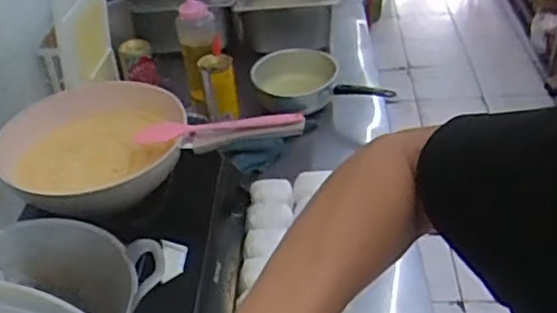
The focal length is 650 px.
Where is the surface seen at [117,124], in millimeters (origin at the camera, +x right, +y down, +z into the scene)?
(-270, -54, 1088)

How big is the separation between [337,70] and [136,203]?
1.924ft

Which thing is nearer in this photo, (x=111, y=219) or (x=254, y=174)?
(x=111, y=219)

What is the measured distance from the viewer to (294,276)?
39.6cm

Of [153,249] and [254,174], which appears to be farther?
[254,174]

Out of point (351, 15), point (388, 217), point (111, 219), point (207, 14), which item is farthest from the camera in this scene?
point (351, 15)

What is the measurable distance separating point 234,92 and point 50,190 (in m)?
0.485

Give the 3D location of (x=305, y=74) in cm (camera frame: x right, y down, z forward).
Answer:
(5.8, -17.5, 139.6)

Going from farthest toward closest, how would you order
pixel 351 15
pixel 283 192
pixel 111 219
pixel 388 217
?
pixel 351 15
pixel 283 192
pixel 111 219
pixel 388 217

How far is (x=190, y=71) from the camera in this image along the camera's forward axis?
58.31 inches

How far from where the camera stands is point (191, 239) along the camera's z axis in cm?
100.5

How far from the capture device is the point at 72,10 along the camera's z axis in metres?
1.253

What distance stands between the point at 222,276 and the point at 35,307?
20.20 inches

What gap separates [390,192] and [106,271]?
1.696ft

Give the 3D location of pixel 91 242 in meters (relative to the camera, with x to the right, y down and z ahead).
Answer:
(-0.246, 0.113, 0.848)

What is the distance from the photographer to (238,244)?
1.048 metres

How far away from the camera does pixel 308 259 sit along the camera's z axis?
1.345 feet

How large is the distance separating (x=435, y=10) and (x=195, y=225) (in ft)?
7.002

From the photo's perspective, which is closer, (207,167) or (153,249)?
(153,249)

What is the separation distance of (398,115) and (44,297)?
1498 mm

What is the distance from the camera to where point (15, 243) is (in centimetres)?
85.3

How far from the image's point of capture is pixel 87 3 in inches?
50.54

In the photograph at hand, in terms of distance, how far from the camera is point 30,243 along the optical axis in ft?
2.801
